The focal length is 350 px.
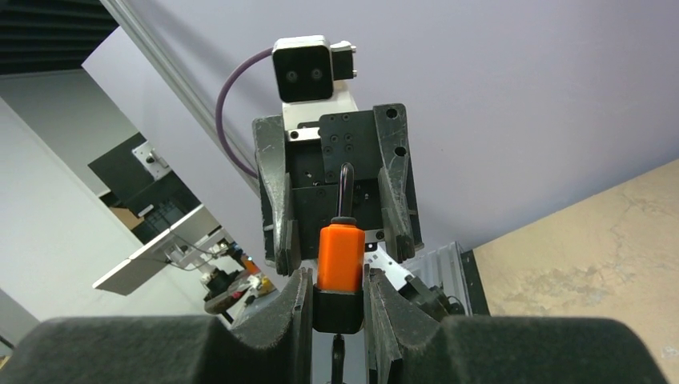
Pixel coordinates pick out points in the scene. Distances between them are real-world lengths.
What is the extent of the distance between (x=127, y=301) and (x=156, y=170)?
5.922ft

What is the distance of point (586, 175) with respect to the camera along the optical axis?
0.67 m

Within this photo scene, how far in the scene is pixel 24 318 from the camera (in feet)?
6.79

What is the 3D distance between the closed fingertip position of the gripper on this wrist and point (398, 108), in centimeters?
13.2

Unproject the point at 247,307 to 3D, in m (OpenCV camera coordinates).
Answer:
(-0.382, 0.431, 1.349)

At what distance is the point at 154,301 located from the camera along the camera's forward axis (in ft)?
8.25

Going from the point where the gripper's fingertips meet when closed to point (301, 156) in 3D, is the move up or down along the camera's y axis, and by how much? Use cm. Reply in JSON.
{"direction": "up", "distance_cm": 5.5}

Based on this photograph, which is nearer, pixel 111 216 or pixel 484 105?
pixel 484 105

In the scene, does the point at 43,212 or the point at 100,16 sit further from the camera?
the point at 100,16

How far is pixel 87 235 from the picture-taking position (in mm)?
2436

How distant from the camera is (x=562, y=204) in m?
0.70

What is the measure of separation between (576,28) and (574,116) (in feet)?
0.49

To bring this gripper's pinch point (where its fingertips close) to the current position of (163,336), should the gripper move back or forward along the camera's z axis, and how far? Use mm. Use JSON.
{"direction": "back", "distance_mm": 115}

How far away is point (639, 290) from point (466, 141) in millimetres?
364

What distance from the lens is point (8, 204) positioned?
2.23 metres

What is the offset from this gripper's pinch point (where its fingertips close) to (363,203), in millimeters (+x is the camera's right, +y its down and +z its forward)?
(14, -21, 98)

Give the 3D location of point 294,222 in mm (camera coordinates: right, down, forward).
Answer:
(-27, 14, 182)

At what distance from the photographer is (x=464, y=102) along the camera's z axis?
2.168 ft

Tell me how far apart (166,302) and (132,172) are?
1.83 metres

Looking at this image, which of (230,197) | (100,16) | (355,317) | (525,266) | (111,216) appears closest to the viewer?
(355,317)

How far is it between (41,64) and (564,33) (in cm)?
367.1

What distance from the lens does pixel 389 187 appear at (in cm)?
19.5

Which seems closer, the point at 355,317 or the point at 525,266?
the point at 355,317

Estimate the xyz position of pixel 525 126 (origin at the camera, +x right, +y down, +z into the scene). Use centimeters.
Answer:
(34.2, -13.3, 65.8)

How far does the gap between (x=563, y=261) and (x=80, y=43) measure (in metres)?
3.75

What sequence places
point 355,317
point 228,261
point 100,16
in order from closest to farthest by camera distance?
point 355,317
point 228,261
point 100,16

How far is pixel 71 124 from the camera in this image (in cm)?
274.6
